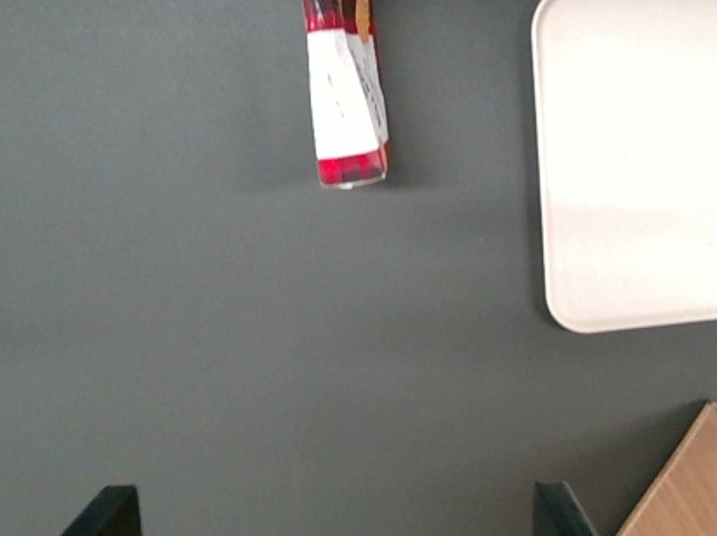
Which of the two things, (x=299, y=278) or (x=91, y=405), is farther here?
(x=91, y=405)

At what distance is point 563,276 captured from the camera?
530mm

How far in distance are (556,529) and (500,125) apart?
0.417 meters

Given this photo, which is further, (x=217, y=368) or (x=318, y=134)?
(x=217, y=368)

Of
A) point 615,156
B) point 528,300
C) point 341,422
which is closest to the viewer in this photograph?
point 615,156

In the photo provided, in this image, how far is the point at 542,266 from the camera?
1.740 ft

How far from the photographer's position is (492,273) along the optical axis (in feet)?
1.753

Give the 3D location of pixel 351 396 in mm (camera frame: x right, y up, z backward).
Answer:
(-5, -108, -567)

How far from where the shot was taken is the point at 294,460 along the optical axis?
58.5 centimetres

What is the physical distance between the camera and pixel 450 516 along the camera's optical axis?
0.593 m

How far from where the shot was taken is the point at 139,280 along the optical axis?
1.800 feet

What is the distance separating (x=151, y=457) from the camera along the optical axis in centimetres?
59.1

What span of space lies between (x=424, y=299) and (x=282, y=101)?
0.621 ft

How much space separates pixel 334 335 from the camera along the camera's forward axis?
55.4 cm

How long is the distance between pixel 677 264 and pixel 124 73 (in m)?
0.450

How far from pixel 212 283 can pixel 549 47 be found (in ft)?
1.034

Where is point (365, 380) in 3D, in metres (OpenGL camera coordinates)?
(0.006, -0.094, -0.563)
